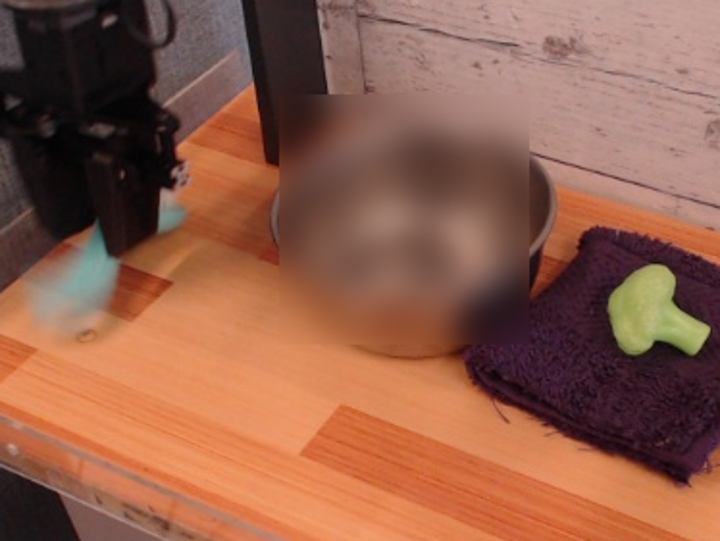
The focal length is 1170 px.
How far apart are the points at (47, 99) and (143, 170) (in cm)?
4.6
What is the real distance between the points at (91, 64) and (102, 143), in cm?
3.5
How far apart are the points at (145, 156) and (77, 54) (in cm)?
4.6
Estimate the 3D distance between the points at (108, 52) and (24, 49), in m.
0.032
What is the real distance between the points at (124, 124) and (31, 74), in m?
0.044
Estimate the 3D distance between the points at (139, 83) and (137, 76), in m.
0.003
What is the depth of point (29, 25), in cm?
45.0
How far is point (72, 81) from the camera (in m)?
0.456
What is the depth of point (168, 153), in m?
0.466
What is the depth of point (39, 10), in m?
0.435
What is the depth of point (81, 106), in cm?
46.3
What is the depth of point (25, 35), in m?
0.454
